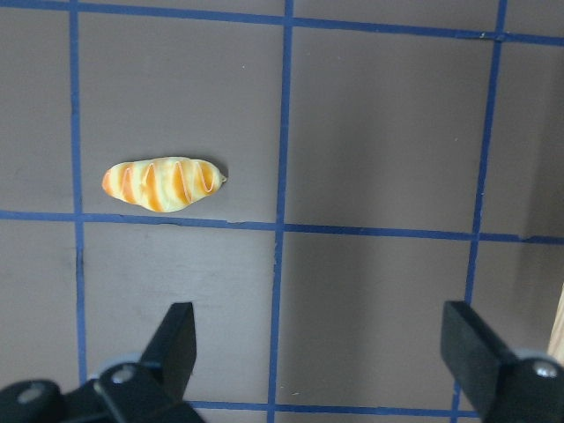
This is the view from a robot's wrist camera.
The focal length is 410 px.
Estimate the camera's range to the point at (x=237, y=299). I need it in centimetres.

51.1 cm

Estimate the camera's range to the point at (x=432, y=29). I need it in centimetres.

46.6 cm

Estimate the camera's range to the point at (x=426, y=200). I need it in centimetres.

49.6 cm

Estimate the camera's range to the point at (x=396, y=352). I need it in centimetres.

52.6 cm

